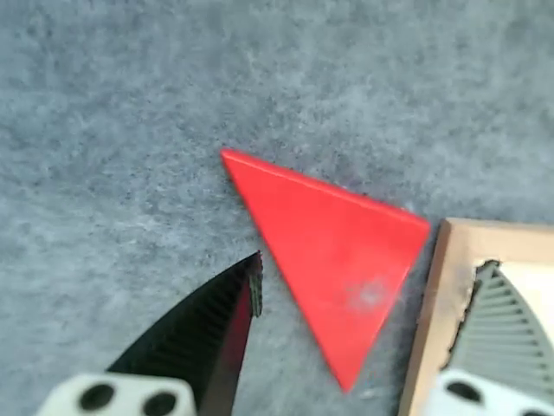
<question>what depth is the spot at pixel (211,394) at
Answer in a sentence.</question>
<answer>The depth of the spot at pixel (211,394) is 82 mm.</answer>
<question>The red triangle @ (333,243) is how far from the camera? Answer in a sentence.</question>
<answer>From where the picture was taken, the red triangle @ (333,243) is about 119 mm away.</answer>
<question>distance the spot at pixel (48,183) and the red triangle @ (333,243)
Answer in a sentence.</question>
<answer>A straight line from the spot at pixel (48,183) to the red triangle @ (333,243) would be 94 mm long.</answer>
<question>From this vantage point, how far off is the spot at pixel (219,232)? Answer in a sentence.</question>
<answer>The camera is separated from the spot at pixel (219,232) by 132 mm.</answer>
